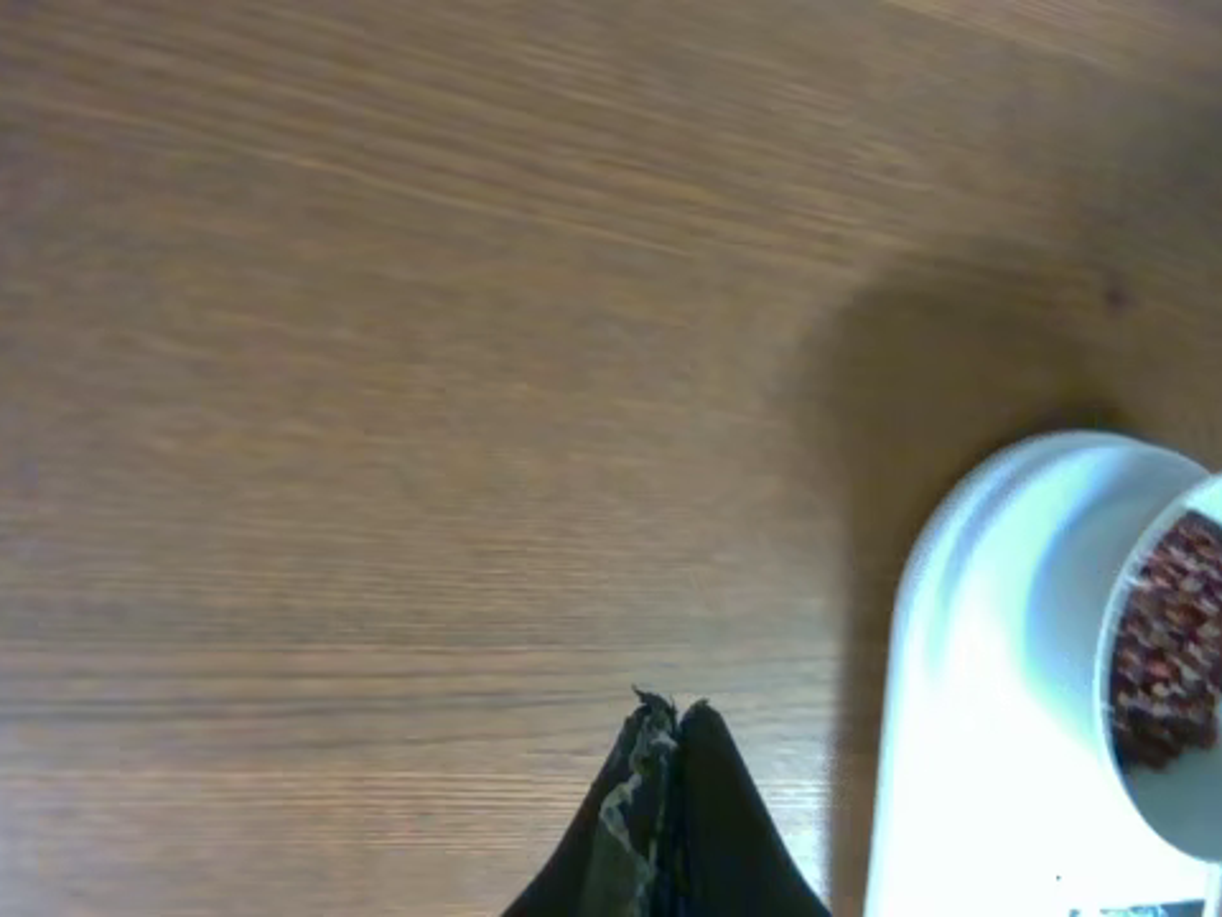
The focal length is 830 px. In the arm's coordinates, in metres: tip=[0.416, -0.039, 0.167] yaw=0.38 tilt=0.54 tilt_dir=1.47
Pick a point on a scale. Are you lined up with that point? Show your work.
Scale: pixel (1009, 836)
Where the gripper would land: (539, 575)
Offset right in the image ≈ 0.166 m
Offset up in the image ≈ -0.095 m
Image right, in the arm's axes = (cos(yaw), sin(yaw)) = (cos(0.38), sin(0.38)) = (0.929, 0.371)
Image up, in the arm's axes = (-sin(yaw), cos(yaw)) = (-0.371, 0.929)
Move = offset right × image right + offset up × image up = 0.166 × (0.929, 0.371) + (-0.095) × (-0.371, 0.929) = (0.189, -0.027) m
Goal = tip + move = (0.416, -0.039) + (0.189, -0.027) = (0.605, -0.066) m
Distance to move = √(0.189² + (-0.027)²) = 0.191 m
Lined up (within 0.02 m)? 0.191 ≥ 0.02, so no
